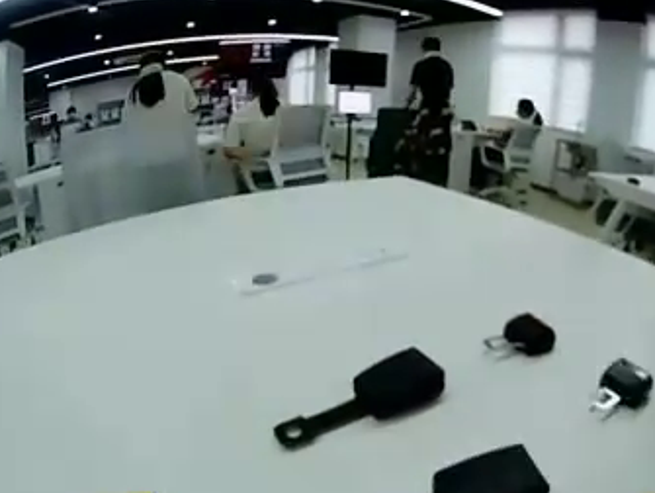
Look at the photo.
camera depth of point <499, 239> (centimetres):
78
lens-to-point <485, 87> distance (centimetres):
495
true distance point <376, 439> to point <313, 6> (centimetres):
685
